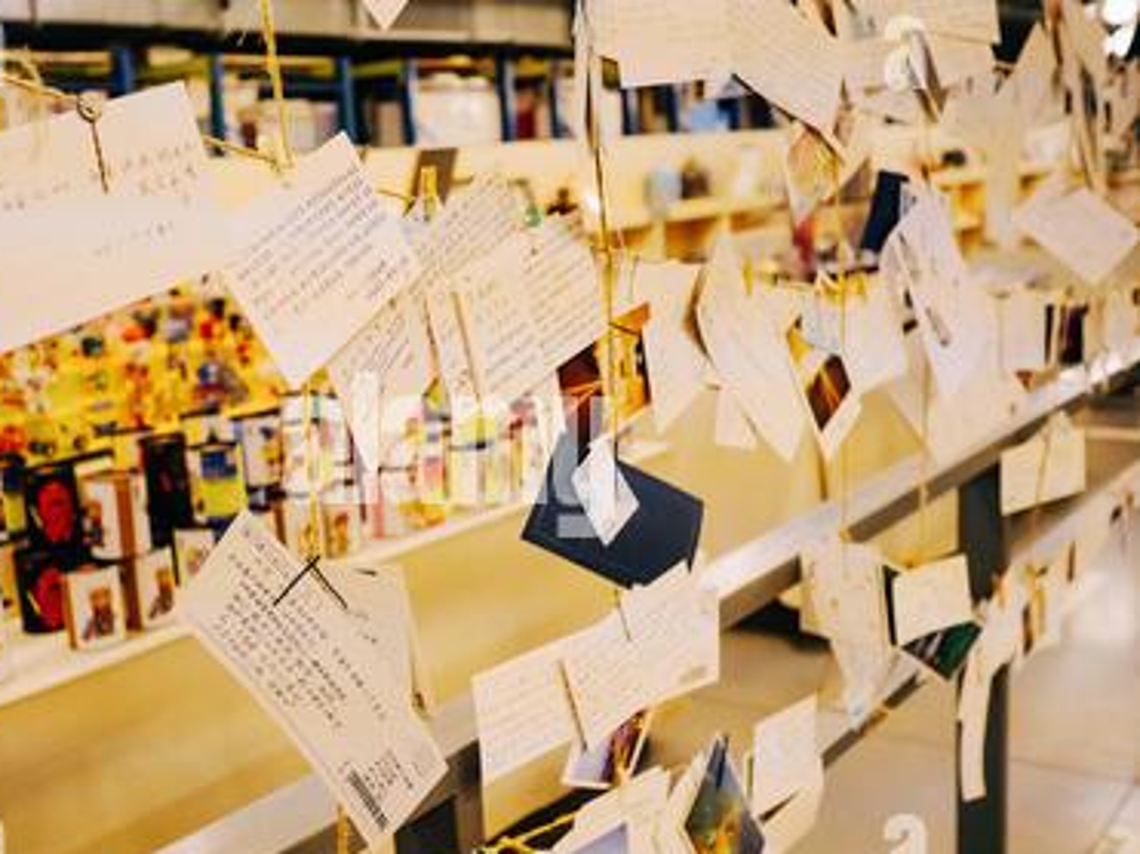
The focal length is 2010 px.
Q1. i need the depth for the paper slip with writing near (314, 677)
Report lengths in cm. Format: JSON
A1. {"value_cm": 101.3}

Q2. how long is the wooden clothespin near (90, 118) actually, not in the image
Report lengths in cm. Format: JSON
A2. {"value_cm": 4.6}

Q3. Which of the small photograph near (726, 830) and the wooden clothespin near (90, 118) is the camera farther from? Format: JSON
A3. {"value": "small photograph"}

